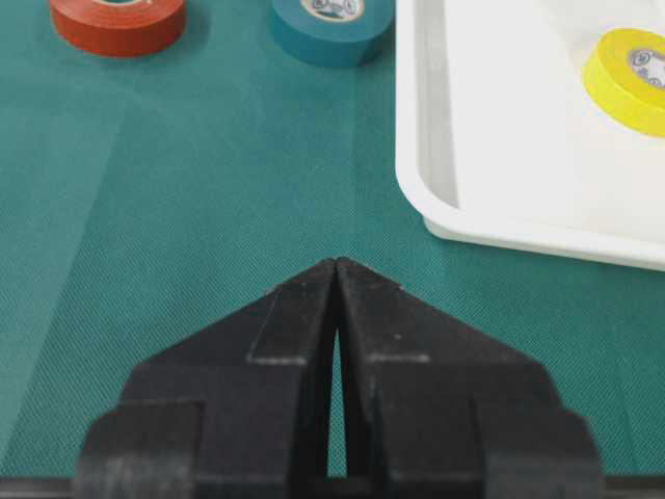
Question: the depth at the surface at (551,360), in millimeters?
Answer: The distance between the lens and the surface at (551,360) is 291 millimeters.

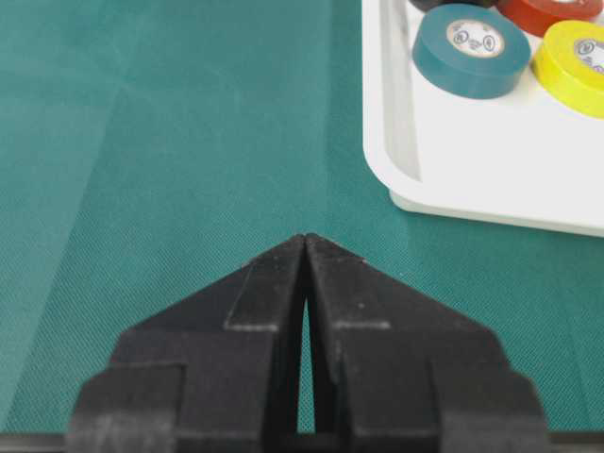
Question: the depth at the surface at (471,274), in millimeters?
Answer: The distance between the lens and the surface at (471,274) is 279 millimeters.

